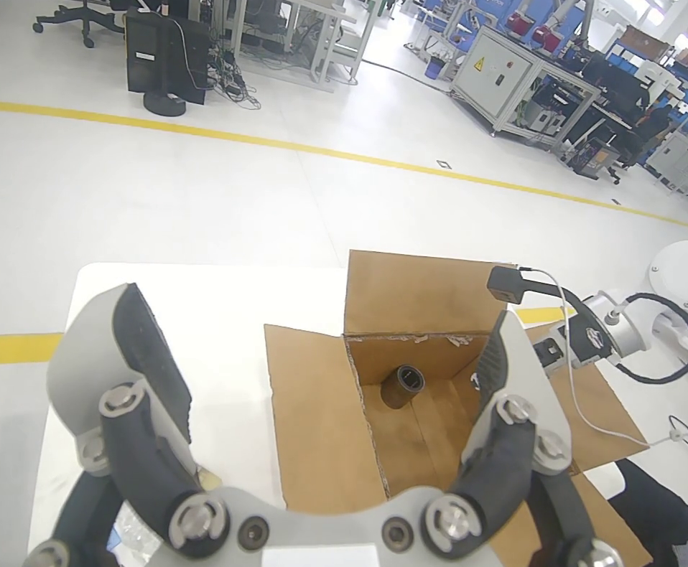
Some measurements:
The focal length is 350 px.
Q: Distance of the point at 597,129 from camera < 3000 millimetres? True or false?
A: False
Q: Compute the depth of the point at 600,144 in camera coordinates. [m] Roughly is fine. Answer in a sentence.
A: The point at 600,144 is at a depth of 4.40 metres.
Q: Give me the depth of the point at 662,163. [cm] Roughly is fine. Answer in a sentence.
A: In camera coordinates, the point at 662,163 has a depth of 614 centimetres.
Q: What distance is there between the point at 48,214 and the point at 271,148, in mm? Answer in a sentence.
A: From the point at 48,214 to the point at 271,148 it is 1325 millimetres.
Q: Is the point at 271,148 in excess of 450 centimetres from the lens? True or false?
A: False
